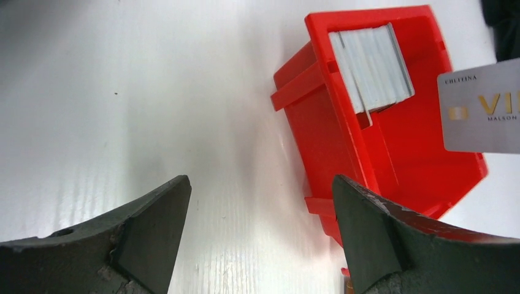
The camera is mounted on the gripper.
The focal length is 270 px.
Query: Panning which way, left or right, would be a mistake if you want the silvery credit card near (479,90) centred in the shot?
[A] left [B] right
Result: [A] left
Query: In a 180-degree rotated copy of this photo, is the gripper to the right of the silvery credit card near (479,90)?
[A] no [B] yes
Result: [B] yes
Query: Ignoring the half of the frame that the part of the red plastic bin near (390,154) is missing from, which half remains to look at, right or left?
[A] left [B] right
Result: [B] right
